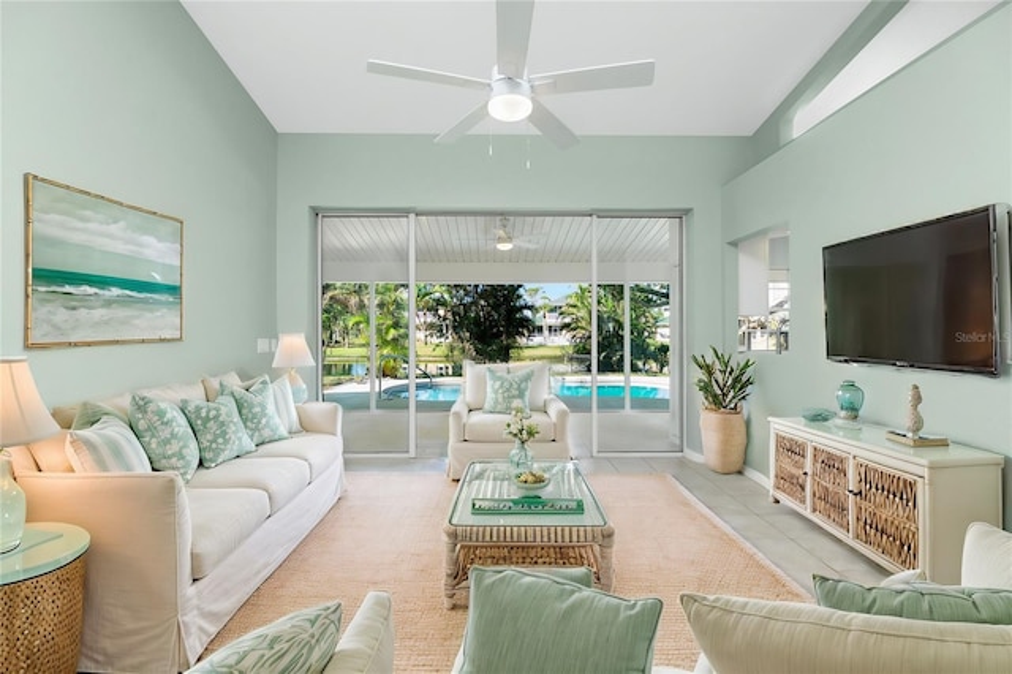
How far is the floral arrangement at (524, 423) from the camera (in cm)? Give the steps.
Edge pixels: (511, 406), (538, 435)
Actual span: about 23.9 cm
Span in pixels = sqrt((538 - 511)^2 + (435 - 406)^2) = 40 px
Focal length: about 530 px
Depth = focal length * actual span / span in pixels = 530 * 23.9 / 40 = 316.7 cm
